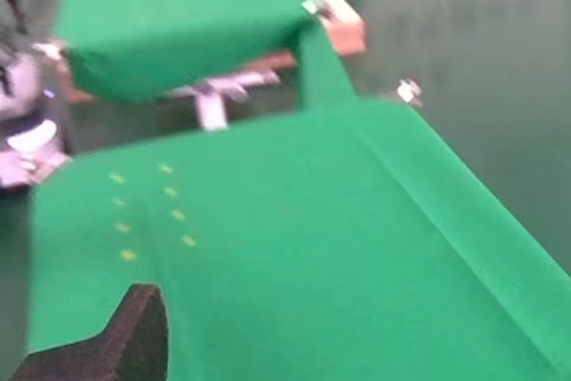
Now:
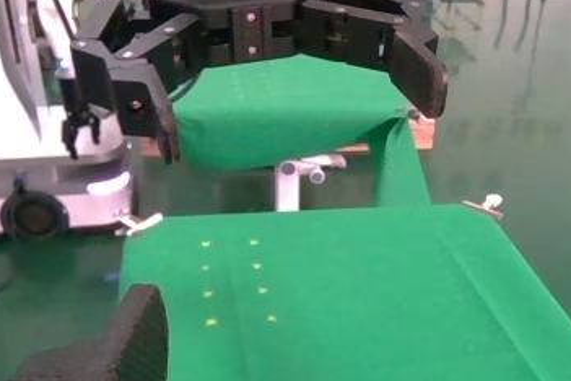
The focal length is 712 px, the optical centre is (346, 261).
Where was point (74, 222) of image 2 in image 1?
[5, 181]
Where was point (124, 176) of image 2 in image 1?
[47, 125]
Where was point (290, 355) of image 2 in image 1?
[212, 277]
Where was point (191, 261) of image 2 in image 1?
[103, 198]
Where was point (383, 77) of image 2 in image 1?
out of view
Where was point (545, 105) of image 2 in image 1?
out of view
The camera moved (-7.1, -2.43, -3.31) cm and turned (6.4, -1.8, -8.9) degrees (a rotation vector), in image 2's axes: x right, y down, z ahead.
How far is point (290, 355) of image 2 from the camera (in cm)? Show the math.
In image 1: (212, 277)
Lens distortion: small
Corrected for the turn = (212, 277) rotated by (-6.4, 1.8, 8.9) degrees = (227, 337)
Parallax in x = 227 - 290 = -63 px
Pixels from centre = 227 - 346 = -119 px
Depth = (focal length * move right - pixels from centre * move ahead) / parallax = (712 * (-7.1) - (-119) * (-3.31)) / (-63) = (-5055.2 - 393.89) / (-63) = -5449.09 / (-63) = 86.5 cm
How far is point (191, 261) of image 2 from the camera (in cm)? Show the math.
In image 1: (103, 198)
Lens distortion: small
Corrected for the turn = (103, 198) rotated by (-6.4, 1.8, 8.9) degrees = (135, 243)
Parallax in x = 135 - 191 = -56 px
Pixels from centre = 135 - 346 = -211 px
Depth = (focal length * move right - pixels from centre * move ahead) / parallax = (712 * (-7.1) - (-211) * (-3.31)) / (-56) = (-5055.2 - 698.41) / (-56) = -5753.61 / (-56) = 102.7 cm
